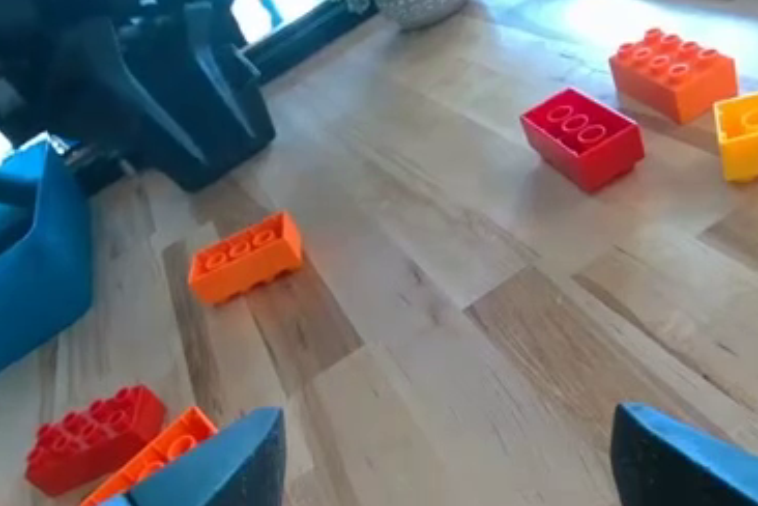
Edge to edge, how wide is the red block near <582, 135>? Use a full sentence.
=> From the image, the width of the red block near <582, 135> is estimated at 3.6 cm.
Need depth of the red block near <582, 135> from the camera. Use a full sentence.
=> The distance between the lens and the red block near <582, 135> is 32.3 cm.
